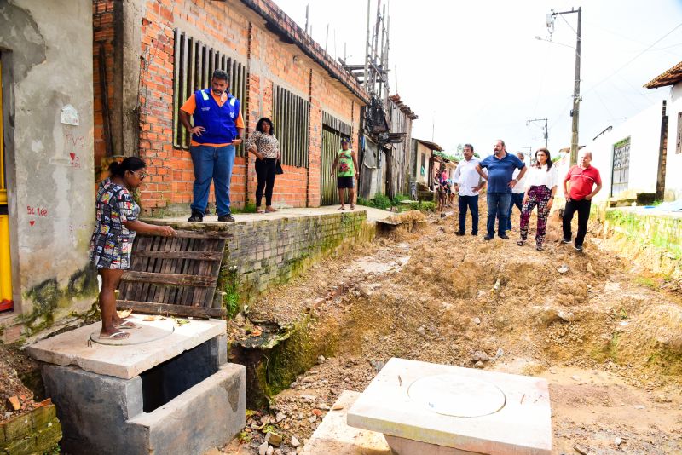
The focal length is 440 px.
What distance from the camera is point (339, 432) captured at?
2652 millimetres

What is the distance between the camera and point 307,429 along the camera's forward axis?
13.6 ft

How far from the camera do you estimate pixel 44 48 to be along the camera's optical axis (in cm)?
364

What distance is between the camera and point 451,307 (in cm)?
604

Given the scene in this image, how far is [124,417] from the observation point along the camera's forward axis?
319cm

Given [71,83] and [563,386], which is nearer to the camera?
[71,83]

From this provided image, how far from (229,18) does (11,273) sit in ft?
14.7

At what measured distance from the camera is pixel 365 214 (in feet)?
31.2

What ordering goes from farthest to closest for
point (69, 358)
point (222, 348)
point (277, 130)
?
point (277, 130)
point (222, 348)
point (69, 358)

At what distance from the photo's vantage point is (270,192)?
6793 mm

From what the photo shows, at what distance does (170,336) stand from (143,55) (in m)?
3.15

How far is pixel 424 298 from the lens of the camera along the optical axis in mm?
6195

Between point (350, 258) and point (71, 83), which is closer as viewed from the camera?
point (71, 83)

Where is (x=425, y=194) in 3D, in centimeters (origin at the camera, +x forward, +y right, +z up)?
(2138, 409, 158)

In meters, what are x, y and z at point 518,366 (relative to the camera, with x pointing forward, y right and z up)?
(4.90, 1.97, -1.54)

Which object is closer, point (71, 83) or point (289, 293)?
point (71, 83)

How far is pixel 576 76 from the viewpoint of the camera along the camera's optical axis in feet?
59.9

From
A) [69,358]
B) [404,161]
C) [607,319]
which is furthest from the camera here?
[404,161]

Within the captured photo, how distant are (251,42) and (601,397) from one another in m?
6.55

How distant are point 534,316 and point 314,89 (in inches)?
255

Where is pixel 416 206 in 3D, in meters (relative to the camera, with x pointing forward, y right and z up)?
(16.81, 2.86, 0.79)

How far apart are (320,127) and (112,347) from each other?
7.46 meters

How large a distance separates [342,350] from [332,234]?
8.33 feet
